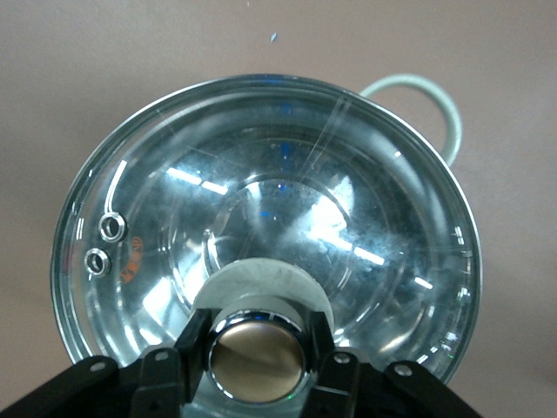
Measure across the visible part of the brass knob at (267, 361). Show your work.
Real size ≈ 3.9 cm
Opposite edges: (210, 361), (304, 361)
Size in the image = 304 − 210 = 94 px
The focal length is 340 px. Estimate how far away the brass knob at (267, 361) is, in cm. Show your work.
Distance from the camera = focal length × real size ÷ size in the image = 340 × 3.9 ÷ 94 = 14.1 cm
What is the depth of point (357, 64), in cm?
29.9
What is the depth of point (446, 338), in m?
0.203
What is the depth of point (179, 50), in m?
0.301
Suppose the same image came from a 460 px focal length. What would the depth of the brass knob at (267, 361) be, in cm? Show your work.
Distance from the camera = focal length × real size ÷ size in the image = 460 × 3.9 ÷ 94 = 19.1 cm
